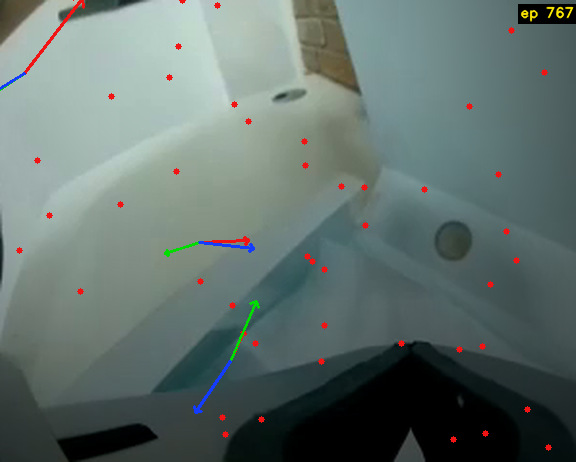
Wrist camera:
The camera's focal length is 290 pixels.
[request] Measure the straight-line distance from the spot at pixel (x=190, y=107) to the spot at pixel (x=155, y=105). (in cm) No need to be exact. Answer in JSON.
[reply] {"value_cm": 8}
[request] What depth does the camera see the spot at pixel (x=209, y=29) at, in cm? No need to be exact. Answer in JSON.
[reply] {"value_cm": 61}
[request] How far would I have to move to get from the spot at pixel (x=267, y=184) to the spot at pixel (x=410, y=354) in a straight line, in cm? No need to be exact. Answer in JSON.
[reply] {"value_cm": 28}
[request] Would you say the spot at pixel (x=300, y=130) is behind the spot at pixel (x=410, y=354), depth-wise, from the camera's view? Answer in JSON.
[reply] {"value": true}
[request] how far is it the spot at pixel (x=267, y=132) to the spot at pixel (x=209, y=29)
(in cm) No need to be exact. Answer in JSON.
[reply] {"value_cm": 37}
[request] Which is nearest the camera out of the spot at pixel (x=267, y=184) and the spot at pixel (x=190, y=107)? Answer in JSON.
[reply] {"value": "spot at pixel (x=267, y=184)"}
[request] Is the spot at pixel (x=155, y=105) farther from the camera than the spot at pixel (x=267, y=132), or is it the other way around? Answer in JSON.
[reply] {"value": "spot at pixel (x=155, y=105)"}
